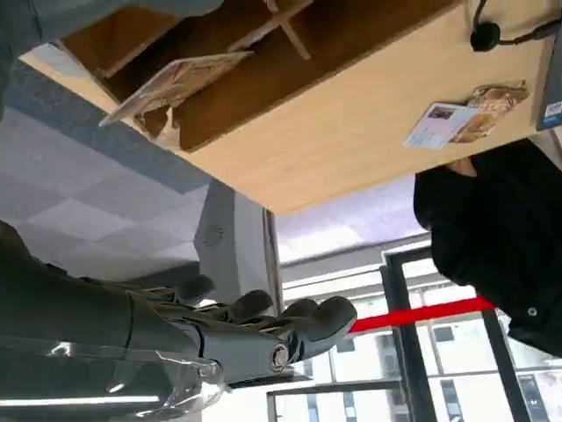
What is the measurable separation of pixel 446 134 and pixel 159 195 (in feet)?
6.361

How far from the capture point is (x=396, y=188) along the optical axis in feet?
8.220

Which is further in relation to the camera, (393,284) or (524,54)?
(393,284)

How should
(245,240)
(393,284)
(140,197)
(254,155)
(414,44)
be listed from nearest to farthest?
(414,44)
(254,155)
(245,240)
(140,197)
(393,284)

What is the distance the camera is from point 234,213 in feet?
4.654

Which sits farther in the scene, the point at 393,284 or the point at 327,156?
the point at 393,284

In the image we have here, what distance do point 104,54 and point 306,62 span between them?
0.376 feet

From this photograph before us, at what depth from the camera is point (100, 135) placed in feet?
5.350

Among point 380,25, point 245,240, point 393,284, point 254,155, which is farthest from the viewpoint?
point 393,284

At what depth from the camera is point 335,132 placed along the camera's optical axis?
1.567 ft

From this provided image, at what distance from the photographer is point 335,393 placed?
146.52 inches

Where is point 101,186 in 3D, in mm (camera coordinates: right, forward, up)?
(-994, 2030, 134)

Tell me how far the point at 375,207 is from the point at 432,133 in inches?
89.79

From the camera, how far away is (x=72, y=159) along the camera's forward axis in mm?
1771

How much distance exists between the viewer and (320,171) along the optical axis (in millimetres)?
566

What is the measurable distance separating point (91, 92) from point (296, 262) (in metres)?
3.563

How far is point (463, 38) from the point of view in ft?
1.177

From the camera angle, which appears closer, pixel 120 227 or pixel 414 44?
pixel 414 44

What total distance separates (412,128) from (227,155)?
0.236 m

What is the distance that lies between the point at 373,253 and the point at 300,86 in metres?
3.495

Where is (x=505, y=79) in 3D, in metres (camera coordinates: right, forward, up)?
(0.239, 0.424, 0.141)

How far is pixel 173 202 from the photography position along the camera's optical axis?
7.561 ft

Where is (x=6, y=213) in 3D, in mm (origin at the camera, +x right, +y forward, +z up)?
(-1687, 2200, -13)
